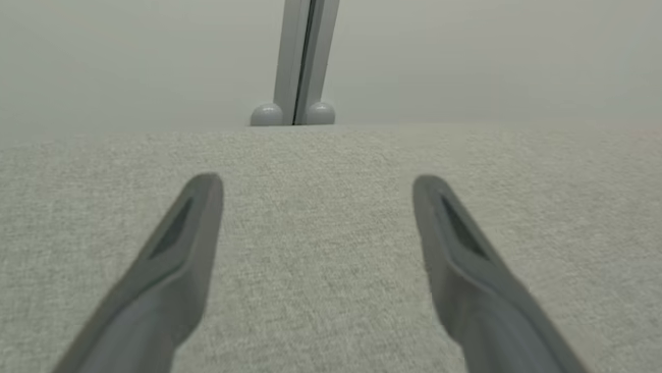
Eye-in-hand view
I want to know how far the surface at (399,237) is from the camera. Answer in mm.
220 millimeters

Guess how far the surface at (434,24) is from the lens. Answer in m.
0.614 meters

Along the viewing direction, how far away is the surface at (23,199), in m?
0.213 meters

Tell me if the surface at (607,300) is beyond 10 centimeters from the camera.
yes

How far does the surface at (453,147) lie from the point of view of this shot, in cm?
31.4 centimeters

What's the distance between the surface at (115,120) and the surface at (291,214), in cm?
40.0 centimeters

